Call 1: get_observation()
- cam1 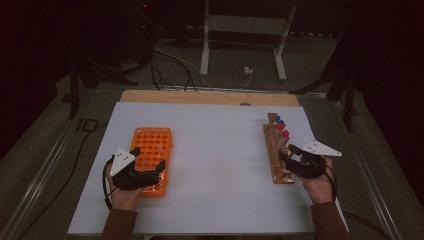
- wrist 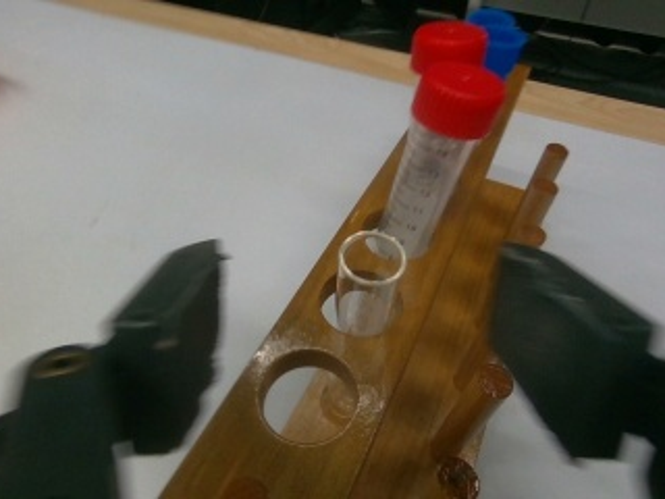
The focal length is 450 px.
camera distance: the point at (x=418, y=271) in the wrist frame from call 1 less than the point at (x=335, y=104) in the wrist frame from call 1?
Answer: Yes
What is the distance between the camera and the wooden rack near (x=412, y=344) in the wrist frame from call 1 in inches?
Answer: 4.5
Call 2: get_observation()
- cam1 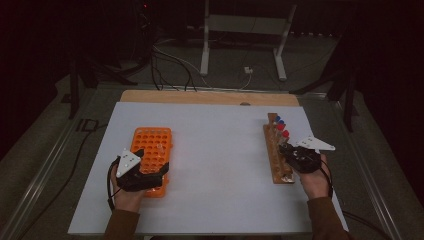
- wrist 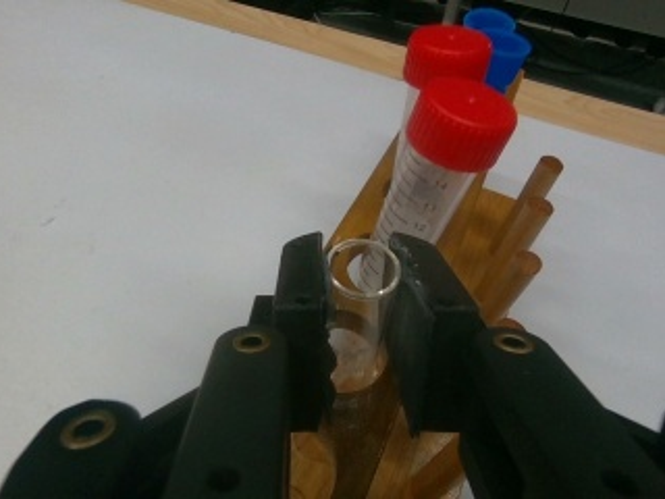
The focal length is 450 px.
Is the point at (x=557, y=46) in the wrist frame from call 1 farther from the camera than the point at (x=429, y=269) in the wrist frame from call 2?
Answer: Yes
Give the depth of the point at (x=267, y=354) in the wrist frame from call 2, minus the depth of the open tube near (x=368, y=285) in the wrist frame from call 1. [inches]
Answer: -1.3
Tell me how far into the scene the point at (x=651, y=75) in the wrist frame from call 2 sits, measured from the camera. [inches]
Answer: 67.0
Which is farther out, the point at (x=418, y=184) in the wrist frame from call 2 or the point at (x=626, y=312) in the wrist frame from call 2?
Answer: point at (x=626, y=312) in the wrist frame from call 2
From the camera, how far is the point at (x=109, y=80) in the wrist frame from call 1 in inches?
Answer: 14.9
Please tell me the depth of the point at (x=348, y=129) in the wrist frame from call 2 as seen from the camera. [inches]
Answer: 12.2
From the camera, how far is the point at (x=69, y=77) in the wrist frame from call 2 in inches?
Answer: 12.9
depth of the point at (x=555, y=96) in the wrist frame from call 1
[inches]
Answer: 16.0
